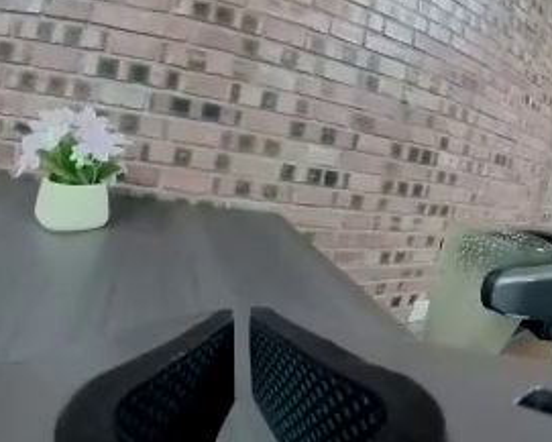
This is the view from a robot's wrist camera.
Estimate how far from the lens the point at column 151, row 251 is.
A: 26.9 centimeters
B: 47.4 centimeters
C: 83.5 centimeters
B
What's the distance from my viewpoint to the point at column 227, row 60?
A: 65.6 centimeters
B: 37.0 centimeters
A
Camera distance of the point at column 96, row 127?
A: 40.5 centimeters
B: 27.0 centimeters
A
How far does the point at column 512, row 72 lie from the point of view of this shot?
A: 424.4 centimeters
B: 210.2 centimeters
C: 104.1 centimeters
C
